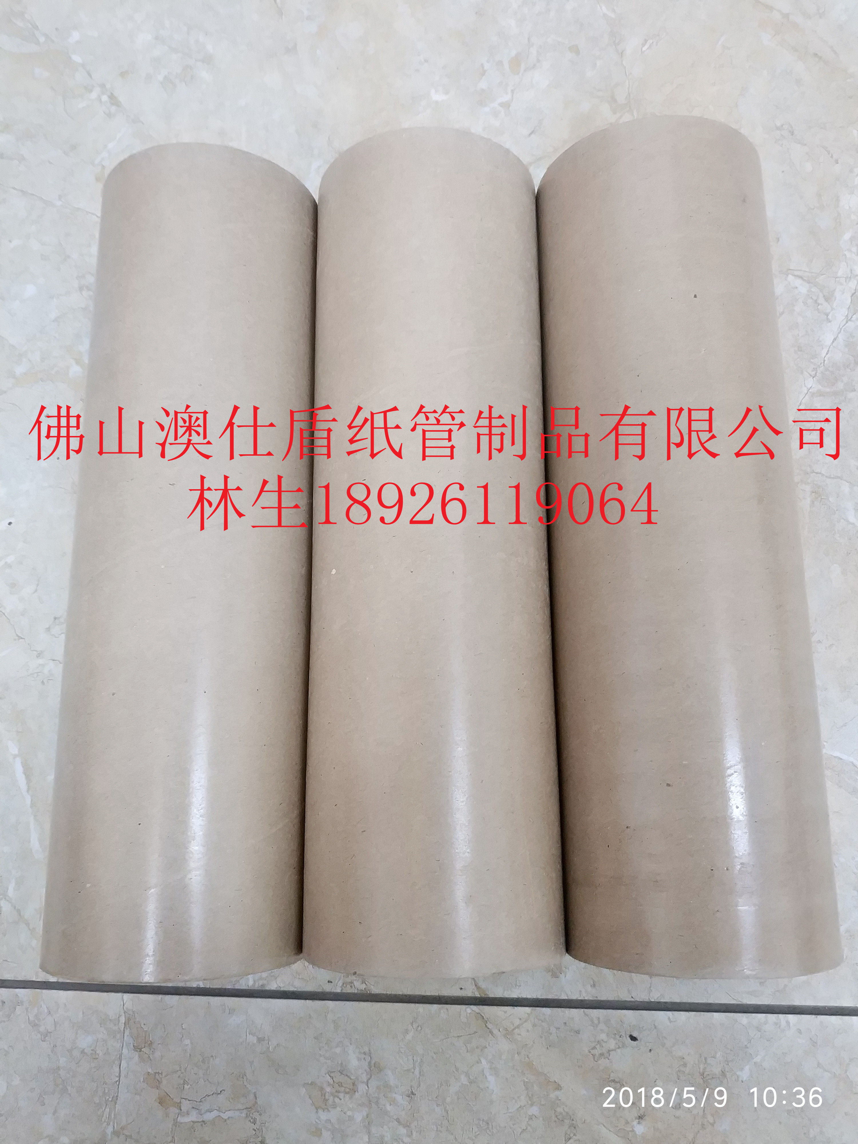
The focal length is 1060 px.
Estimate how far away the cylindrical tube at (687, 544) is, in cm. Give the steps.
Edge pixels: (660, 119), (704, 974)
Real span ≈ 34.6 cm
Apparent span = √((704 - 660)² + (974 - 119)²) = 856 px
Distance = focal length · real span / apparent span = 1060 · 34.6 / 856 = 42.8 cm
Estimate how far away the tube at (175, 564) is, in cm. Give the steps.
Edge pixels: (191, 142), (170, 981)
Real span ≈ 34.6 cm
Apparent span = √((191 - 170)² + (981 - 142)²) = 839 px
Distance = focal length · real span / apparent span = 1060 · 34.6 / 839 = 43.7 cm
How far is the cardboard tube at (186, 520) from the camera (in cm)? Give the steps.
Edge pixels: (192, 144), (170, 982)
Real span ≈ 34.6 cm
Apparent span = √((192 - 170)² + (982 - 144)²) = 838 px
Distance = focal length · real span / apparent span = 1060 · 34.6 / 838 = 43.8 cm
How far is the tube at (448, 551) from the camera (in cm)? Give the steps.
Edge pixels: (433, 128), (433, 975)
Real span ≈ 34.6 cm
Apparent span = 975 - 128 = 847 px
Distance = focal length · real span / apparent span = 1060 · 34.6 / 847 = 43.3 cm
